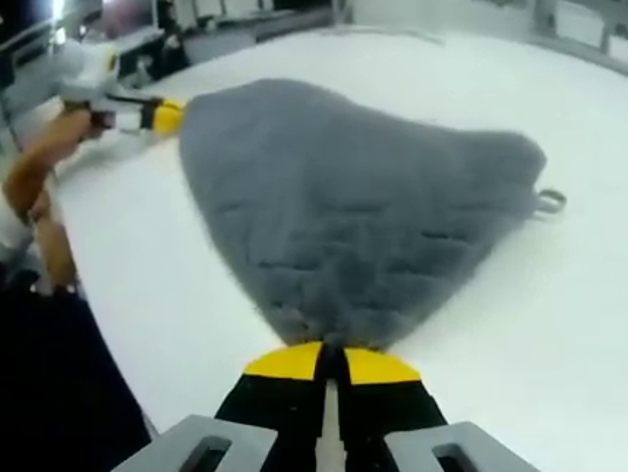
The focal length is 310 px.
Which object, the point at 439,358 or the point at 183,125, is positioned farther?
the point at 183,125

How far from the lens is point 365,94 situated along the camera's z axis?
0.362m

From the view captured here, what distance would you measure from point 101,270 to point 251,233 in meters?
0.117

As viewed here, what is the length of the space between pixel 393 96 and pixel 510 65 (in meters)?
0.369

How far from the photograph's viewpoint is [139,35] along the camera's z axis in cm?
59.6

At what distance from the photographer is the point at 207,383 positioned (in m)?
0.125

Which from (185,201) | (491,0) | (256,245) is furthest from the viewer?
(491,0)

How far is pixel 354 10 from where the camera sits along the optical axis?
7.500 feet

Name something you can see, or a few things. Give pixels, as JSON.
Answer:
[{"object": "towel", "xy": [347, 205]}]

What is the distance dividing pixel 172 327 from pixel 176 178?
162mm

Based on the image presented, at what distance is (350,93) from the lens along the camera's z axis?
1.222 ft

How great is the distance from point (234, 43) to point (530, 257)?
2502 mm

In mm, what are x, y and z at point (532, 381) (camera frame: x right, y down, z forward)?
(94, 67, 101)

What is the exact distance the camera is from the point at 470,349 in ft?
0.395

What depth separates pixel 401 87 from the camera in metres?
0.378

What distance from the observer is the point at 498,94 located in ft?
1.114

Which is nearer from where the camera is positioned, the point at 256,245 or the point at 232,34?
the point at 256,245

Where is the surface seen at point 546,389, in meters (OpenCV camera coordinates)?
(0.101, 0.071, 0.096)
